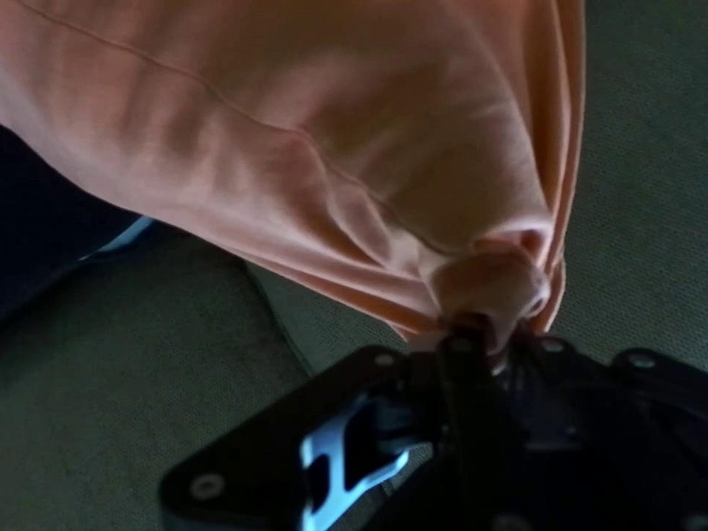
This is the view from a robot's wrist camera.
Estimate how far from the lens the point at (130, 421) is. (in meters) ~0.467 meters
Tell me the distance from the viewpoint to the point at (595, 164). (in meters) ~0.380 meters
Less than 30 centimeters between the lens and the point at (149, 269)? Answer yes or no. no
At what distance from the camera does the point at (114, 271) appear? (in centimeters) ~53.8 centimeters
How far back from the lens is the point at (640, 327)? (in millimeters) ~358 millimeters
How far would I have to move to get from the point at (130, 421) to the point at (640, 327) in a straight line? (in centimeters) ~40.8 centimeters
